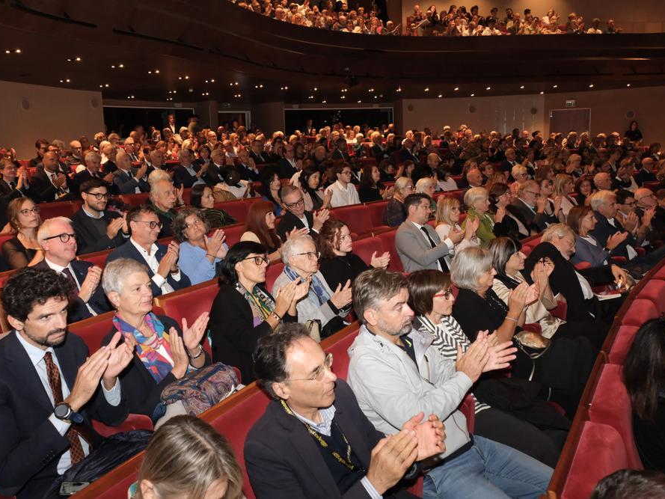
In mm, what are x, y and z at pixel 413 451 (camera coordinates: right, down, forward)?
(238, 596, 1614)

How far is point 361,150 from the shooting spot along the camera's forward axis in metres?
12.5

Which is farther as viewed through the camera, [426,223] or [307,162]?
[307,162]

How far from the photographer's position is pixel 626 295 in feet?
13.4

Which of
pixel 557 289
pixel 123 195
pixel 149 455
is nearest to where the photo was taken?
pixel 149 455

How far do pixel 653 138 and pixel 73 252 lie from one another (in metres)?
19.9

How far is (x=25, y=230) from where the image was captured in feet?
12.6

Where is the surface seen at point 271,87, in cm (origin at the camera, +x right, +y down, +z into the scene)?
(-162, -429, 1435)

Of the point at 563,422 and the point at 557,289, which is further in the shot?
the point at 557,289

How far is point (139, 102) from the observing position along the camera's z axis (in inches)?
645

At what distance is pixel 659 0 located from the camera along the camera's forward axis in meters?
17.8

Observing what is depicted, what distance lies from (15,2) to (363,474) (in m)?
7.16

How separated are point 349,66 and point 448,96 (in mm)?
6829

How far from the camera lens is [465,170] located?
8.94 m

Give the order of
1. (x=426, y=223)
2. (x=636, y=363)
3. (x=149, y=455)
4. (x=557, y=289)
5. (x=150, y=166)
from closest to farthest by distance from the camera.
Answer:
(x=149, y=455), (x=636, y=363), (x=557, y=289), (x=426, y=223), (x=150, y=166)

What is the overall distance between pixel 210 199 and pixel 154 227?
1411 millimetres

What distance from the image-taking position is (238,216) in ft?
20.4

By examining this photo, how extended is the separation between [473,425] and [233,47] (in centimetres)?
980

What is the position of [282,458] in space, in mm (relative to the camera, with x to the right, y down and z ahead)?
(-148, 616, 1600)

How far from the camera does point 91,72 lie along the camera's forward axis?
10.8 m

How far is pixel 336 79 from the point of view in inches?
545

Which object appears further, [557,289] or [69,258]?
[557,289]

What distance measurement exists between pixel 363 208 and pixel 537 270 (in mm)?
2872
